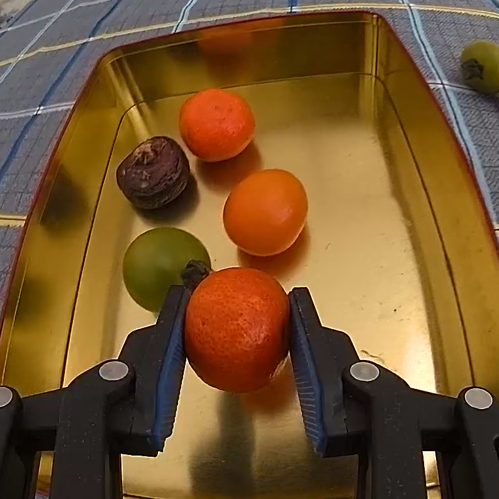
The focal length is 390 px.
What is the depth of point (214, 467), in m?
0.12
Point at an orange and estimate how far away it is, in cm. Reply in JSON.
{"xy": [239, 308], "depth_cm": 10.1}
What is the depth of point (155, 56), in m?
0.23
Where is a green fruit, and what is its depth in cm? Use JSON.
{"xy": [155, 260], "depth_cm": 14.5}
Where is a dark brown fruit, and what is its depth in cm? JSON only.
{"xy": [151, 177], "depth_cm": 18.9}
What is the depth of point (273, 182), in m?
0.16
